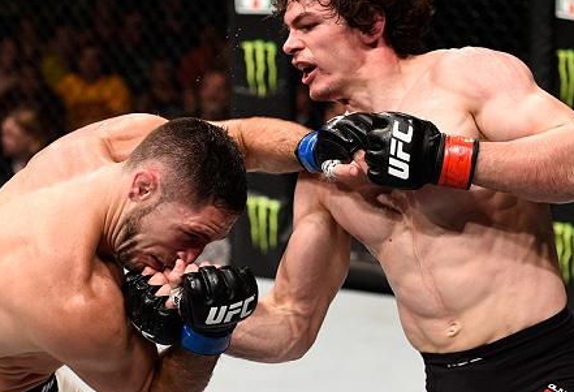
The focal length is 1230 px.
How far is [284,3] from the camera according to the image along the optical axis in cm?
237

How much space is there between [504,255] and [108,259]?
0.70 meters

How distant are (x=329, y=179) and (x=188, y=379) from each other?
1.51 feet

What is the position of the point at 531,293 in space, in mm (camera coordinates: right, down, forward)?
(440, 176, 2215)

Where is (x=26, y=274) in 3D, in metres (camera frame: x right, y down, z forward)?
(-0.43, 0.13, 2.01)

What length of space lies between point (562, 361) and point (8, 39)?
14.7ft

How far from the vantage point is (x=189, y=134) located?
6.70ft

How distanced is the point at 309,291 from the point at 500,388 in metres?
0.48

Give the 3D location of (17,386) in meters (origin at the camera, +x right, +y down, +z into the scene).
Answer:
(-0.49, 0.35, 2.22)

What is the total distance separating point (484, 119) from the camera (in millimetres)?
2183

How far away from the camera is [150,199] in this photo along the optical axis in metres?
2.03

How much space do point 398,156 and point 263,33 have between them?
2.85 meters

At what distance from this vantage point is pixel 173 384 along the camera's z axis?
6.91 feet

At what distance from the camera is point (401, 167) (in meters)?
2.03

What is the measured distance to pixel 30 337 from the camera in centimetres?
204

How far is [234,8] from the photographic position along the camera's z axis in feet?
16.0

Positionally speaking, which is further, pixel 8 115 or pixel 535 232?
pixel 8 115

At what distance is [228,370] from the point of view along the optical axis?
415cm

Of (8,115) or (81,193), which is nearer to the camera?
(81,193)

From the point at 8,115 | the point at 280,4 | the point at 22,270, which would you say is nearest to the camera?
the point at 22,270

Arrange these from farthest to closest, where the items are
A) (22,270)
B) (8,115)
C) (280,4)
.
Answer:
(8,115) > (280,4) > (22,270)

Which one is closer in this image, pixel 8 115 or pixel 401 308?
pixel 401 308

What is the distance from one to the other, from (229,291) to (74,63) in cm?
413
